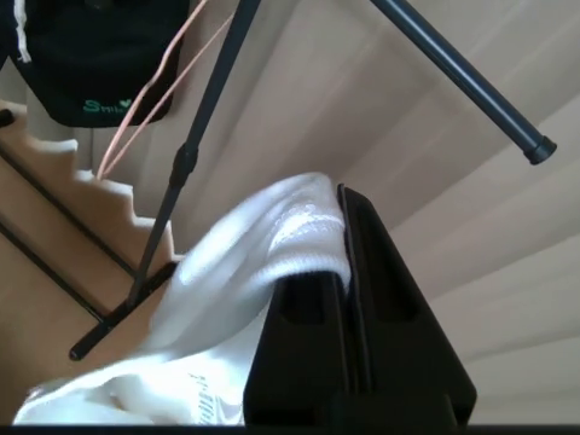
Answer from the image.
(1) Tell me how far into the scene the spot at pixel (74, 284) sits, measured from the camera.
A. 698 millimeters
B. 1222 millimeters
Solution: B. 1222 millimeters
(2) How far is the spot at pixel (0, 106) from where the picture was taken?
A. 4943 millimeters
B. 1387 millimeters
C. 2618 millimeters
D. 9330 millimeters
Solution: B. 1387 millimeters
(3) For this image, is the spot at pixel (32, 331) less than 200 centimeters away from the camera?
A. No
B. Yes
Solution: B. Yes
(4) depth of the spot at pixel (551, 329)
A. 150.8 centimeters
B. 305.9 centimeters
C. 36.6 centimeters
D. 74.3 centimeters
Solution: D. 74.3 centimeters
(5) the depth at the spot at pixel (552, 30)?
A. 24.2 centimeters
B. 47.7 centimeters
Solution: B. 47.7 centimeters
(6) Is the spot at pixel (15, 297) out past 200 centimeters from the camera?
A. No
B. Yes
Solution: A. No
